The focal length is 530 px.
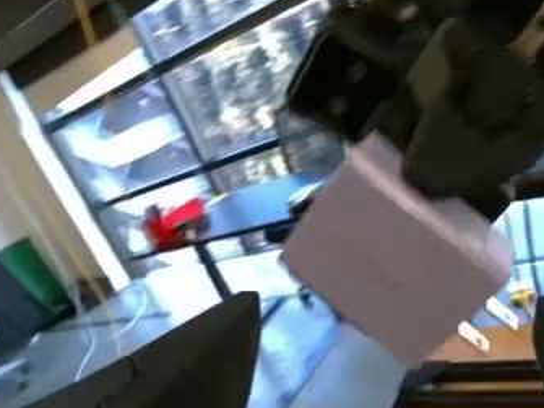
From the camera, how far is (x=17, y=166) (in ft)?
15.699

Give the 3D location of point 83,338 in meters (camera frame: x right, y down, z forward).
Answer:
(-1.463, 1.067, 4.325)

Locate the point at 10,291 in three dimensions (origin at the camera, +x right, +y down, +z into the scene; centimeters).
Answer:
(-212.0, 72.8, 459.9)

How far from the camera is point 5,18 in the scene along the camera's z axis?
4338mm

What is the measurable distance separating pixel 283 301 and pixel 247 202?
3.154 ft

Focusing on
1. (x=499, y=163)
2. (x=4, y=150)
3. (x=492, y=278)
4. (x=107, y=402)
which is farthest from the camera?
(x=4, y=150)

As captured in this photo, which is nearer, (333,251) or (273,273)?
(333,251)

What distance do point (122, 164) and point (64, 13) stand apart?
130.3 cm

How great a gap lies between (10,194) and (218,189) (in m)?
1.752

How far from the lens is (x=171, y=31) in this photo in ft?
13.271

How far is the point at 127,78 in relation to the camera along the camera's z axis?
170.70 inches

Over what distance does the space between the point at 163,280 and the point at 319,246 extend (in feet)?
15.778

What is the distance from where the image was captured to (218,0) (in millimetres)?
3790

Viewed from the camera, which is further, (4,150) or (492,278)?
(4,150)

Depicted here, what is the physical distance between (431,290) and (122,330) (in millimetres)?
4219

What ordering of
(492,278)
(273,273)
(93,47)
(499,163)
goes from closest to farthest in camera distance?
(492,278)
(499,163)
(273,273)
(93,47)

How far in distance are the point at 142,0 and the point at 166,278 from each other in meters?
2.291

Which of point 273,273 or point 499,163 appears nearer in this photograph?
point 499,163

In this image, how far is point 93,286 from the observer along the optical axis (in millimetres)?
5115

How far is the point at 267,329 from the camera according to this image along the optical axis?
125.12 inches

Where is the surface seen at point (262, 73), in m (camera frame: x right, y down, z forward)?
(-0.057, -0.940, 3.904)

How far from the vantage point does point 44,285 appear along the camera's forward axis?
15.978ft

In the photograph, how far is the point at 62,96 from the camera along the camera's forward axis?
15.294 ft
